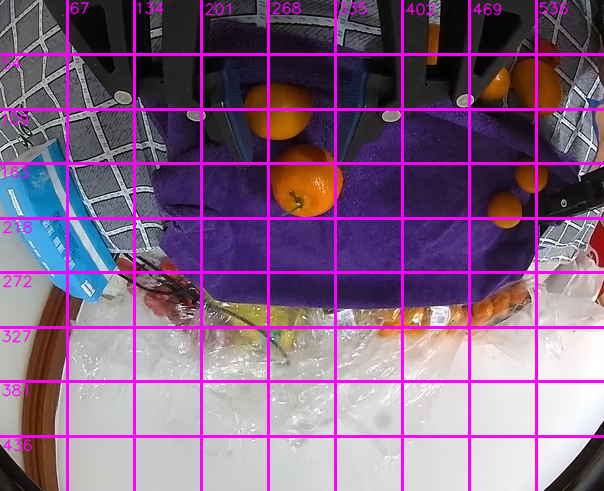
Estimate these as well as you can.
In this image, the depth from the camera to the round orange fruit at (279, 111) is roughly 10.0 centimetres.
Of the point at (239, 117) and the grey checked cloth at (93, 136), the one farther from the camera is the grey checked cloth at (93, 136).
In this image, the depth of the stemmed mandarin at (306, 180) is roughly 13.3 centimetres.
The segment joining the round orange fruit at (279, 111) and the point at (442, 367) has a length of 39.4 centimetres.
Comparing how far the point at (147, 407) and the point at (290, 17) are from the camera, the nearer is the point at (290, 17).
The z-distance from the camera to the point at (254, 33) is 9.0 centimetres.
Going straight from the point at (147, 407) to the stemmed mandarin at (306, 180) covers 41.0 centimetres.
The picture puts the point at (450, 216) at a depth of 19.8 centimetres.
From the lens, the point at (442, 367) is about 31.0 centimetres away.
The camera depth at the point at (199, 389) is 20.8 centimetres.
